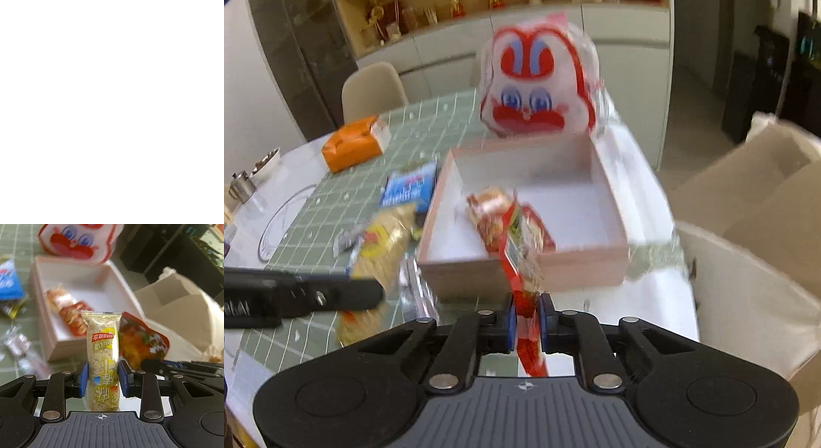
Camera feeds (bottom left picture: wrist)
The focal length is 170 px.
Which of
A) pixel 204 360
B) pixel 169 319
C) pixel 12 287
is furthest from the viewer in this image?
pixel 169 319

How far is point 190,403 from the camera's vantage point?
0.068 metres

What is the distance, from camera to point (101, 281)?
44.2 cm

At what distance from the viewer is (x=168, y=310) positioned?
71.8 centimetres

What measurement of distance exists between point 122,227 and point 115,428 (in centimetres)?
47.7

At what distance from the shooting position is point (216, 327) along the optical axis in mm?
513

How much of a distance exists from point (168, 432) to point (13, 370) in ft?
0.818

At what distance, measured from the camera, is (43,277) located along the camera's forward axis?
353 millimetres

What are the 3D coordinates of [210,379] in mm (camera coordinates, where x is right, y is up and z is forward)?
(92, -42, 138)

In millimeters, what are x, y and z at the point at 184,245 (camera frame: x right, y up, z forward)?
(971, 1153, 1881)

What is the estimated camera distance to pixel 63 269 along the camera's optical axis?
361 mm

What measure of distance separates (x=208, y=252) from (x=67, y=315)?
211.3 cm

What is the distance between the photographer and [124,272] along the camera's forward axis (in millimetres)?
2251

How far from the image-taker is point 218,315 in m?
0.534

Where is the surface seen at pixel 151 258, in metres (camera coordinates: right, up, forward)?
(0.584, 1.100, 2.253)

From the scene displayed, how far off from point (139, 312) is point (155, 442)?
0.327 meters

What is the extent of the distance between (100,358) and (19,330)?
20.0 cm

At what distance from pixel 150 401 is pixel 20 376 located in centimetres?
22.7

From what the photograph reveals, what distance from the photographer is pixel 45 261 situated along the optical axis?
0.321 meters

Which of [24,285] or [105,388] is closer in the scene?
[105,388]

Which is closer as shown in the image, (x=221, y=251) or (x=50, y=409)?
(x=50, y=409)

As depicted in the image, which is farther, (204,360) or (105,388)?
(204,360)

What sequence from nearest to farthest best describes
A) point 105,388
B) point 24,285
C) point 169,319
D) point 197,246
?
point 105,388
point 24,285
point 169,319
point 197,246
